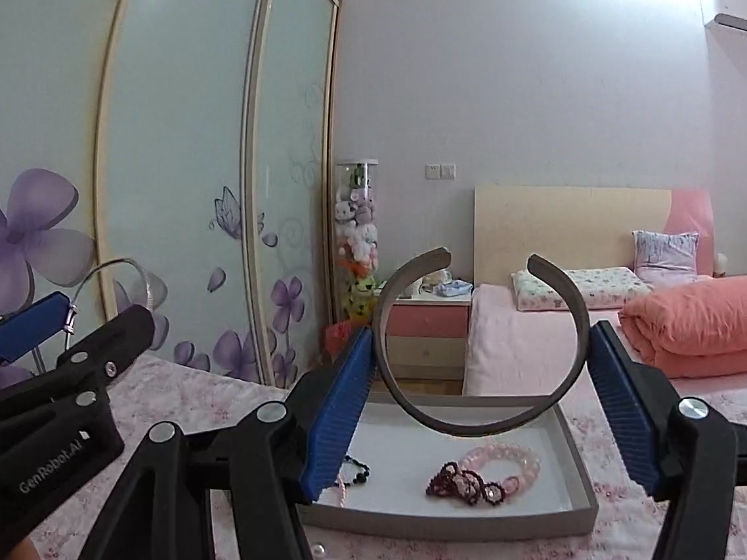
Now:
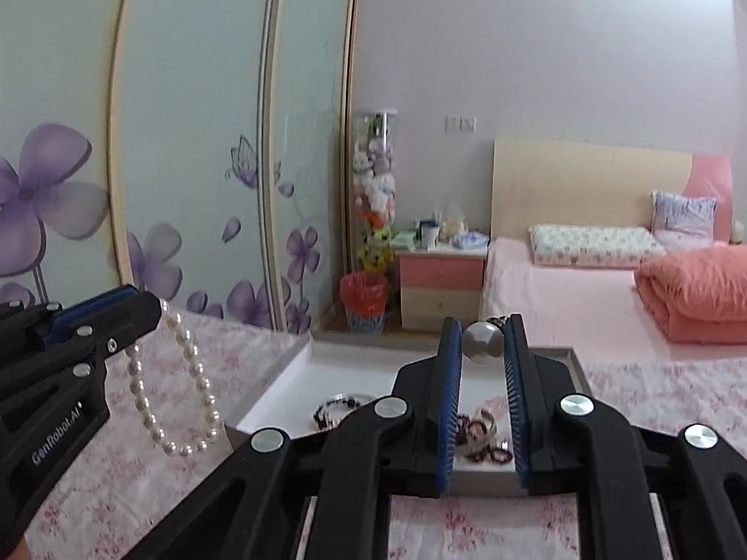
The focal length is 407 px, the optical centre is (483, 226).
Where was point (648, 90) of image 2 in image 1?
[625, 130]
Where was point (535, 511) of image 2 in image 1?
[522, 553]
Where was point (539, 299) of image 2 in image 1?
[524, 344]
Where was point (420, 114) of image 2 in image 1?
[400, 163]
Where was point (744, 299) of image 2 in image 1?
[729, 331]
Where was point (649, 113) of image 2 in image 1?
[627, 153]
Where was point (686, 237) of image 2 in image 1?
[670, 273]
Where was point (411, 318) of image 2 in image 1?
[398, 367]
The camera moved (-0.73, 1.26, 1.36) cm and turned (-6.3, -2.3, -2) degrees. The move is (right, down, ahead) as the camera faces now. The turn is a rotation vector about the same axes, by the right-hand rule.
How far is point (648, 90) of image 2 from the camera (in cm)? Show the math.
Match in image 1: (625, 130)
Lens distortion: too large to triangulate
Depth ≈ 217.9 cm
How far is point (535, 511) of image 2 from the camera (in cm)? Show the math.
Match in image 1: (522, 553)
Lens distortion: too large to triangulate
Depth ≈ 25.1 cm
